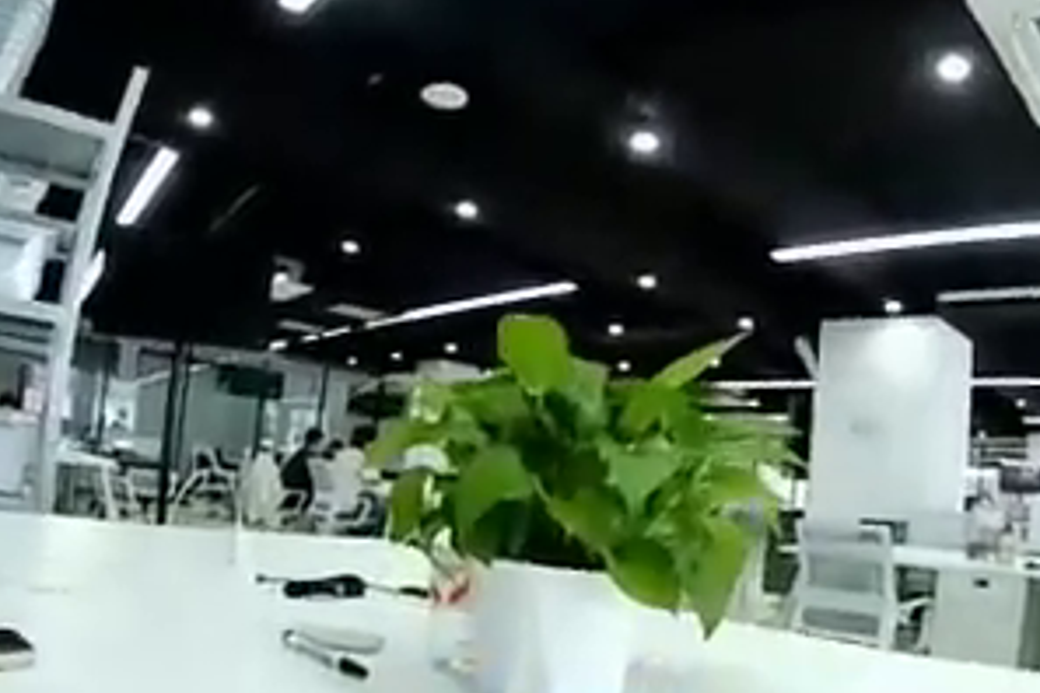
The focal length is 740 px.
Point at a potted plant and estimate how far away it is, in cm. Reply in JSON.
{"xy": [600, 491], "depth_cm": 56.7}
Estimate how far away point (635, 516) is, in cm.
57.0
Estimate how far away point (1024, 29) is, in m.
1.91
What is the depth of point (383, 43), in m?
2.91
